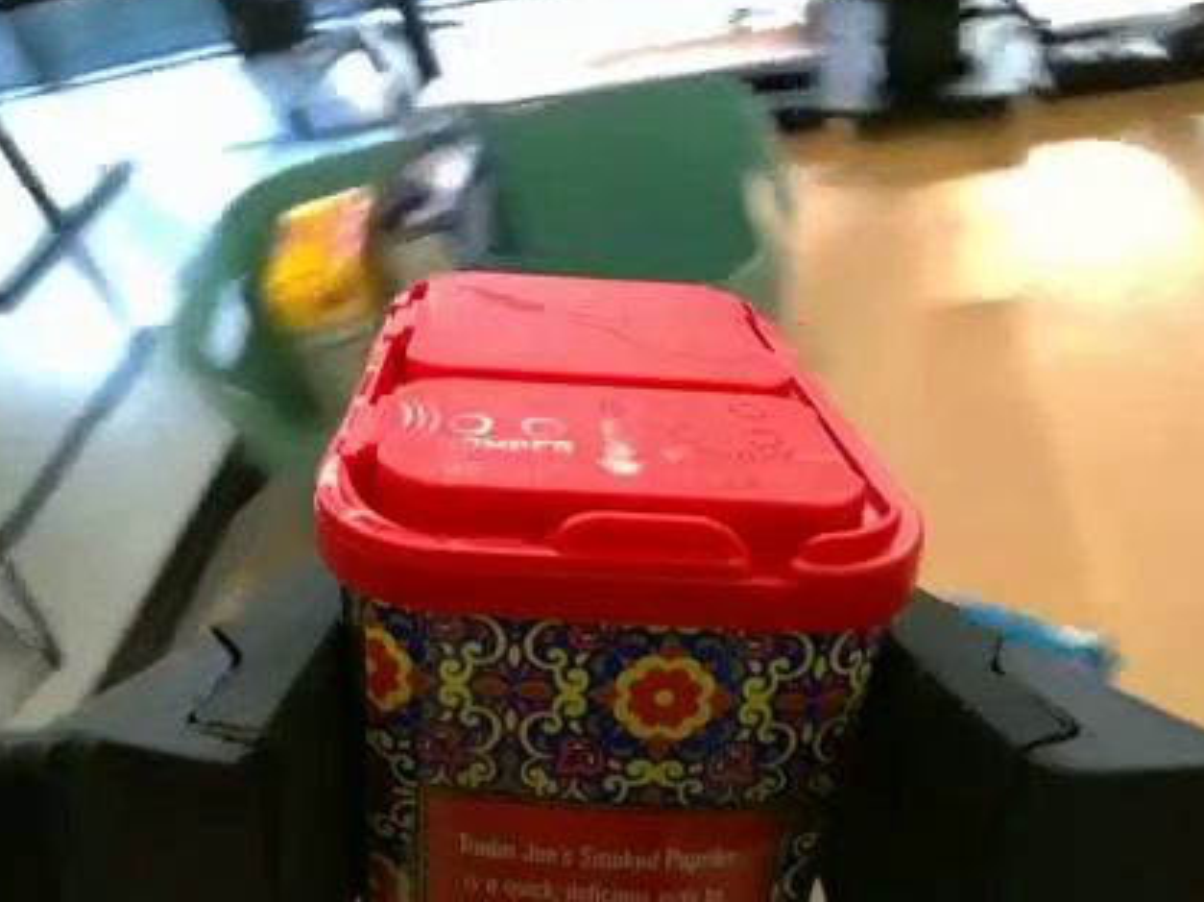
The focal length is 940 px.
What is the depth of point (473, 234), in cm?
45.0
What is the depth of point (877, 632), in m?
0.072
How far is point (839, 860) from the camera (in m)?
0.080
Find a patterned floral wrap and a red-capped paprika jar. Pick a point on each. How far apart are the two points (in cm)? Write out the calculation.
Patterned floral wrap: at (568, 713), depth: about 7.1 cm
Red-capped paprika jar: at (620, 528), depth: about 6.7 cm
Gap in the image plane: about 1.5 cm
Depth gap = 7.1 - 6.7 = 0.4 cm
Distance = sqrt(gap in the image plane^2 + depth gap^2) = sqrt(1.5^2 + 0.4^2) = 1.6 cm
